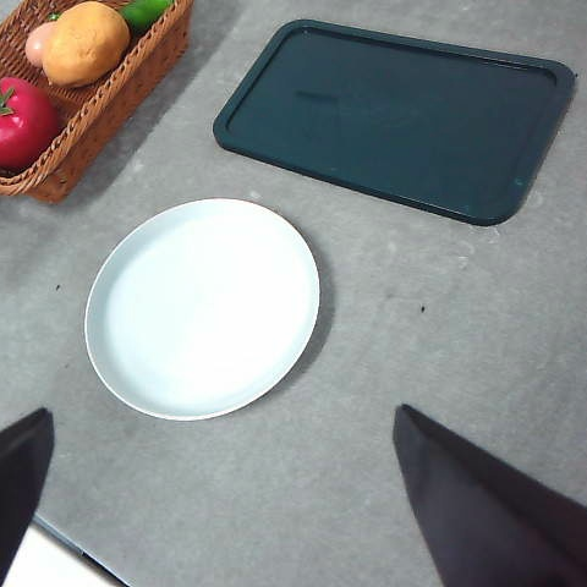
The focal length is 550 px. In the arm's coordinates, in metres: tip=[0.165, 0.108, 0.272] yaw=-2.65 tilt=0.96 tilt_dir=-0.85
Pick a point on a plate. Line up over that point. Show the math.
Plate: at (202, 306)
Where the gripper would land: (351, 556)
Gap right in the picture ≈ -0.093 m
Gap up in the picture ≈ 0.177 m
Picture right, in the arm's axes = (cos(yaw), sin(yaw)) = (cos(-2.65), sin(-2.65)) = (-0.882, -0.472)
Picture up, in the arm's axes = (-sin(yaw), cos(yaw)) = (0.472, -0.882)
Move = gap right * picture right + gap up * picture up = -0.093 * (-0.882, -0.472) + 0.177 * (0.472, -0.882) = (0.166, -0.112) m
Target = tip + move = (0.165, 0.108) + (0.166, -0.112) = (0.331, -0.004) m
Length of the move = sqrt(0.166^2 + (-0.112)^2) = 0.200 m
Lined up before moving (within 0.02 m)? 0.200 >= 0.02, so no
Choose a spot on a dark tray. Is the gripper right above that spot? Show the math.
Dark tray: at (435, 127)
Where the gripper would land: (351, 556)
Gap right in the picture ≈ 0.104 m
Gap up in the picture ≈ 0.312 m
Picture right, in the arm's axes = (cos(yaw), sin(yaw)) = (cos(-2.65), sin(-2.65)) = (-0.882, -0.472)
Picture up, in the arm's axes = (-sin(yaw), cos(yaw)) = (0.472, -0.882)
Move = gap right * picture right + gap up * picture up = 0.104 * (-0.882, -0.472) + 0.312 * (0.472, -0.882) = (0.056, -0.324) m
Target = tip + move = (0.165, 0.108) + (0.056, -0.324) = (0.221, -0.216) m
Length of the move = sqrt(0.056^2 + (-0.324)^2) = 0.329 m
Lined up (within 0.02 m)? 0.329 >= 0.02, so no
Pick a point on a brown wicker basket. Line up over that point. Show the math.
Brown wicker basket: at (93, 110)
Where the gripper would land: (351, 556)
Gap right in the picture ≈ -0.175 m
Gap up in the picture ≈ 0.350 m
Picture right, in the arm's axes = (cos(yaw), sin(yaw)) = (cos(-2.65), sin(-2.65)) = (-0.882, -0.472)
Picture up, in the arm's axes = (-sin(yaw), cos(yaw)) = (0.472, -0.882)
Move = gap right * picture right + gap up * picture up = -0.175 * (-0.882, -0.472) + 0.350 * (0.472, -0.882) = (0.320, -0.226) m
Target = tip + move = (0.165, 0.108) + (0.320, -0.226) = (0.485, -0.118) m
Length of the move = sqrt(0.320^2 + (-0.226)^2) = 0.392 m
Lined up before moving (within 0.02 m)? 0.392 >= 0.02, so no
